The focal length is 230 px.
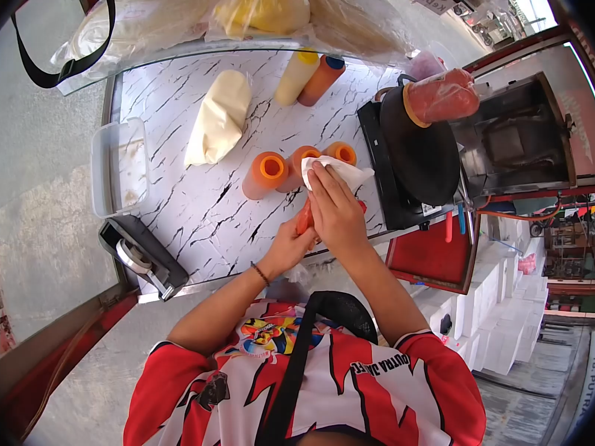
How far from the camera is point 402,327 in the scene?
351mm

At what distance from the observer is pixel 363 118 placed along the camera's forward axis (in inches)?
22.51

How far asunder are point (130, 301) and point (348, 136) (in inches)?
26.88

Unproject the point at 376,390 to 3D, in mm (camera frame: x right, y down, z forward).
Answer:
(87, 181, 188)

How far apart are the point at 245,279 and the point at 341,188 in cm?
23.1

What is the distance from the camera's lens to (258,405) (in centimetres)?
18.3

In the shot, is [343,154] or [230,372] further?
[343,154]

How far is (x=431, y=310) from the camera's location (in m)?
1.820

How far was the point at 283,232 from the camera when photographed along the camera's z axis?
1.412 feet

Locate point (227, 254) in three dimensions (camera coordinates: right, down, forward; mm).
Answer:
(-153, 70, 486)

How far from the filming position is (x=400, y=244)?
1.392 metres

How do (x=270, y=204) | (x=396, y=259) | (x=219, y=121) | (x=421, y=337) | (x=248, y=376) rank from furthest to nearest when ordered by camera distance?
(x=396, y=259) > (x=270, y=204) > (x=219, y=121) > (x=421, y=337) > (x=248, y=376)

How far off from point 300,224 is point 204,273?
0.800ft

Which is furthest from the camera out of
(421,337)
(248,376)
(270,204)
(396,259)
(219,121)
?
(396,259)

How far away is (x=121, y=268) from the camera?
15.85 inches

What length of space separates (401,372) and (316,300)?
0.249 m

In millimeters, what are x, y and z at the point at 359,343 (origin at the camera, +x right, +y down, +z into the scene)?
(90, 171, 283)

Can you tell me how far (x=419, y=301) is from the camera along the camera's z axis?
6.813ft

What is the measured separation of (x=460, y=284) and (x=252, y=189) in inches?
40.70

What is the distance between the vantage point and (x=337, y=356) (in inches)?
10.16

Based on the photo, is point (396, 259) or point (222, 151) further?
point (396, 259)

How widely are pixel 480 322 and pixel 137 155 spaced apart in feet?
10.123

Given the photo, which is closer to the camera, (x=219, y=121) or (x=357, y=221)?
(x=357, y=221)
